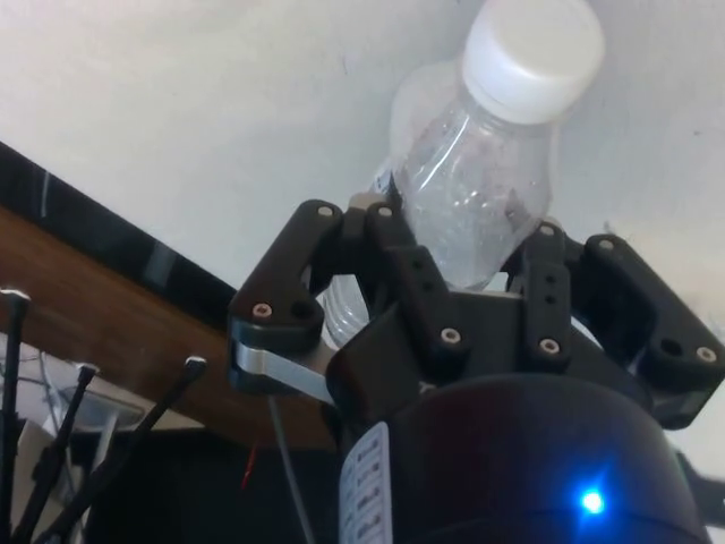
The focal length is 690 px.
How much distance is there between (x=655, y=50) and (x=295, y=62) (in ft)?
0.654

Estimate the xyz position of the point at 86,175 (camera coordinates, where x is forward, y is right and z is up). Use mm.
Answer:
(568, -227, 89)

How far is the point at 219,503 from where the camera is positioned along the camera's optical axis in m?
1.420

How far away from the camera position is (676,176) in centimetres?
43.6

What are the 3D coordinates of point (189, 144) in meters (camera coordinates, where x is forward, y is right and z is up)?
(0.504, -0.127, 0.102)

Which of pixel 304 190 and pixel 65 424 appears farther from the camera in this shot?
pixel 65 424

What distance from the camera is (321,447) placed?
131.4 cm

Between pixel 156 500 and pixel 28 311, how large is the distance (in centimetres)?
63.8

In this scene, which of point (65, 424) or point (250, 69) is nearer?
point (250, 69)

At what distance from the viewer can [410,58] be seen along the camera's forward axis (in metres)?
0.394

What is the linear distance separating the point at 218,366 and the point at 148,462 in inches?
23.46

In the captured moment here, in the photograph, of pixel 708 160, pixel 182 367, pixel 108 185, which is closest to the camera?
pixel 708 160

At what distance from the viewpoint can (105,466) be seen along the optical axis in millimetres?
966

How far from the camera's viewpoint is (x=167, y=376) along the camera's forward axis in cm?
112.4

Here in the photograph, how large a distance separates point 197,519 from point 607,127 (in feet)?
4.133

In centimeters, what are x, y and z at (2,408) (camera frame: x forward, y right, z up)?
(91.4, -47.6, -16.4)

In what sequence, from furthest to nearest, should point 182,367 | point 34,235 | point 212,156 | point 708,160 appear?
point 182,367
point 34,235
point 212,156
point 708,160

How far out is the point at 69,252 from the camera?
0.796 m

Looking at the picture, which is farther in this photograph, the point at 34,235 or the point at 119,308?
the point at 119,308

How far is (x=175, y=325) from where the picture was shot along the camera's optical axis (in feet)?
3.028

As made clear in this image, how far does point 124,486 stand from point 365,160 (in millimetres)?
1247

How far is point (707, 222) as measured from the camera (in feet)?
1.542

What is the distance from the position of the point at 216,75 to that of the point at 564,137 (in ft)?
0.721
